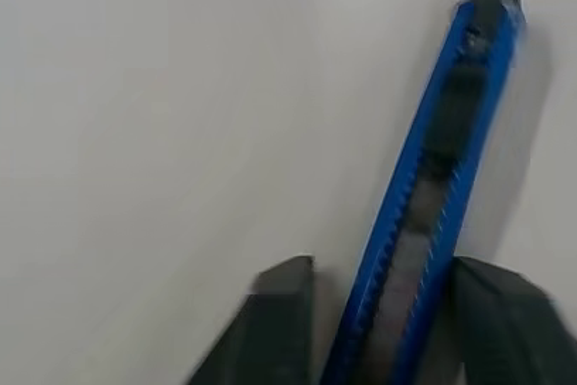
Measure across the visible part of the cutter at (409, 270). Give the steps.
True size ≈ 1.4 cm
Edge pixels: (363, 256), (444, 282)
Size in the image = √((444 - 363)² + (282 - 256)²) = 85 px
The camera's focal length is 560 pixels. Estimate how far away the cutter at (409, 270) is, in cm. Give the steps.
Distance from the camera = focal length × true size / size in the image = 560 × 1.4 / 85 = 9.2 cm
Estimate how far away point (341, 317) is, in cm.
9.6
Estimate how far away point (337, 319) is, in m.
0.098
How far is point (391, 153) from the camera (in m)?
0.111
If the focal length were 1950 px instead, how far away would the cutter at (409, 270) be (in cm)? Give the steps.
Distance from the camera = focal length × true size / size in the image = 1950 × 1.4 / 85 = 32.1 cm
